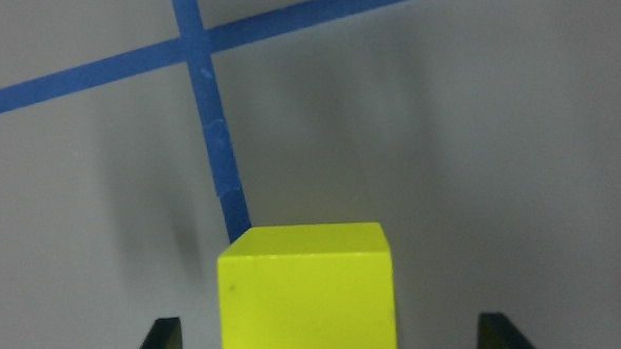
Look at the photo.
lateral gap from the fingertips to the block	0.8 centimetres to the left
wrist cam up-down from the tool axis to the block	2.2 centimetres up
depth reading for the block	13.5 centimetres
